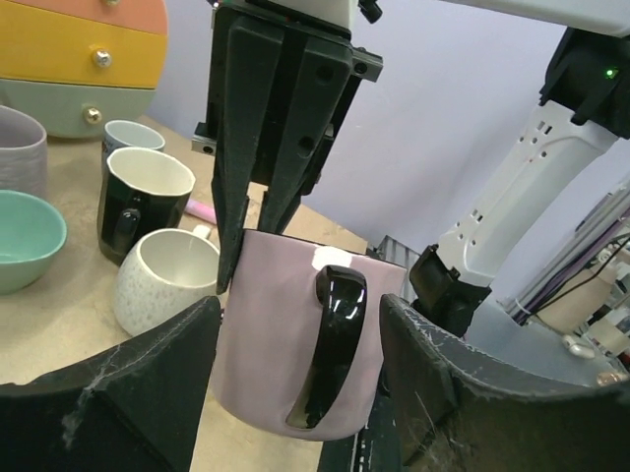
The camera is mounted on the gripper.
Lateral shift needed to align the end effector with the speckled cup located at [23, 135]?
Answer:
30.5cm left
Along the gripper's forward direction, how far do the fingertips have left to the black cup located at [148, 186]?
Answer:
21.3cm
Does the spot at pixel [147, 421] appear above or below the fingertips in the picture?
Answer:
below
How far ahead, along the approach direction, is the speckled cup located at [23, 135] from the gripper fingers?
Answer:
27.3cm
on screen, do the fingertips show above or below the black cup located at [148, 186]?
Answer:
below
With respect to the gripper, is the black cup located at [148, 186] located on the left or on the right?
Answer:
left
